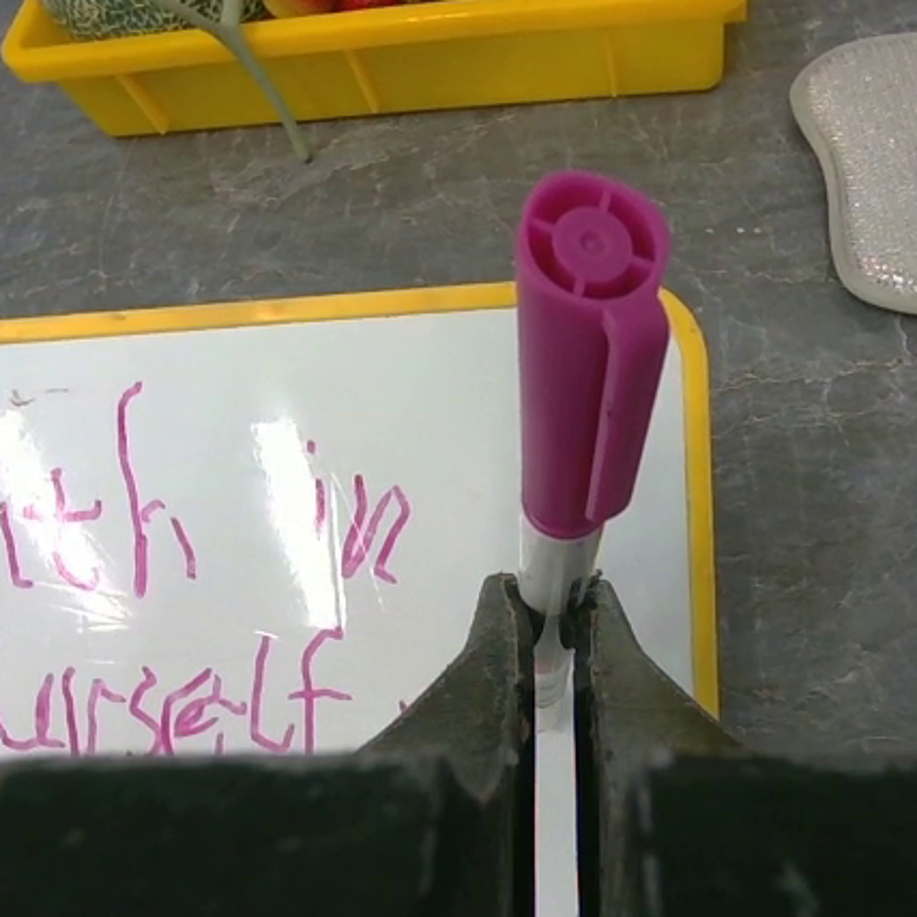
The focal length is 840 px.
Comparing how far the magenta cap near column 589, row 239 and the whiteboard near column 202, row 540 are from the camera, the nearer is the magenta cap.
